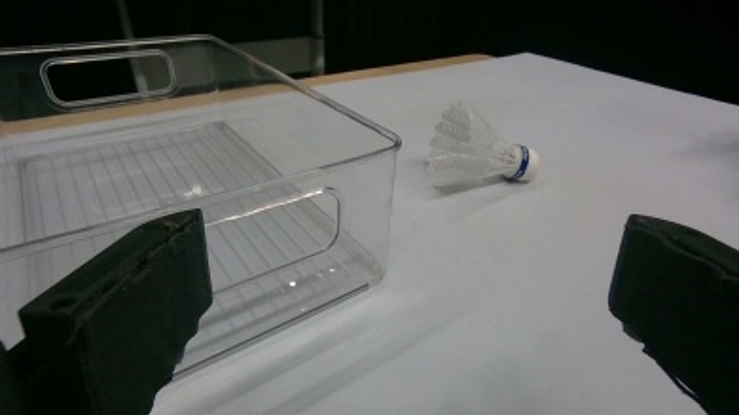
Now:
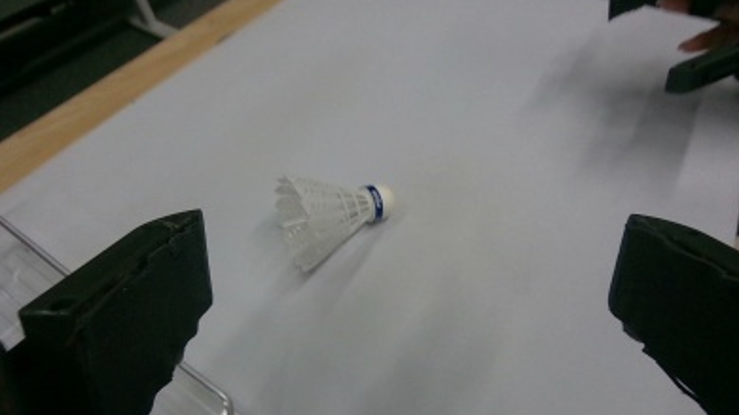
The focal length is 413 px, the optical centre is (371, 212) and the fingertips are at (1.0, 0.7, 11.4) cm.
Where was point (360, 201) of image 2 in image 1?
[510, 153]
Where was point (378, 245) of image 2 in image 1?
[513, 195]
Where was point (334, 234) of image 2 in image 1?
[476, 172]
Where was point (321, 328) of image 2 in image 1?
[447, 227]
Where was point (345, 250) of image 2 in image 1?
[482, 190]
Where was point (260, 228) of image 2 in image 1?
[409, 160]
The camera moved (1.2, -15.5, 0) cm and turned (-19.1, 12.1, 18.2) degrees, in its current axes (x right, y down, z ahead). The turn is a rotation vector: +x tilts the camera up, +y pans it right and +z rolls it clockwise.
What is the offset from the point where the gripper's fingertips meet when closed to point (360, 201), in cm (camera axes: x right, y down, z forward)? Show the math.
In image 1: (510, 153)
Lens distortion: small
Without the rotation = (510, 153) rotated by (19.1, -12.1, -18.2) degrees = (380, -24)
Parallax in y = -24 - 201 = -225 px
Pixels from centre = -24 - 212 = -236 px
Depth = (focal length * move down - pixels from centre * move ahead) / parallax = (413 * (-15.5) - (-236) * 0) / (-225) = (-6401.5 - 0) / (-225) = -6401.5 / (-225) = 28.5 cm
Right of the camera = (x - centre x) * depth / focal length = (360 - 371) * 28.5 / 413 = -0.8 cm
Down from the camera = (y - centre y) * depth / focal length = (201 - 212) * 28.5 / 413 = -0.8 cm
Offset = (right, down, depth) - fingertips = (-0.8, -0.8, 28.5) - (1.0, 0.7, 11.4) = (-1.8, -1.5, 17.1) cm
Between the fingers? no
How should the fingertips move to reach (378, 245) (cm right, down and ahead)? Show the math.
In image 1: (513, 195)
Lens distortion: small
Without the rotation = (513, 195) rotated by (19.1, -12.1, -18.2) degrees = (394, 23)
Parallax in y = 23 - 245 = -222 px
Pixels from centre = 23 - 212 = -189 px
Depth = (focal length * move down - pixels from centre * move ahead) / parallax = (413 * (-15.5) - (-189) * 0) / (-222) = (-6401.5 - 0) / (-222) = -6401.5 / (-222) = 28.8 cm
Right of the camera = (x - centre x) * depth / focal length = (378 - 371) * 28.8 / 413 = 0.5 cm
Down from the camera = (y - centre y) * depth / focal length = (245 - 212) * 28.8 / 413 = 2.3 cm
Offset = (right, down, depth) - fingertips = (0.5, 2.3, 28.8) - (1.0, 0.7, 11.4) = (-0.5, 1.6, 17.4) cm
Between the fingers? no
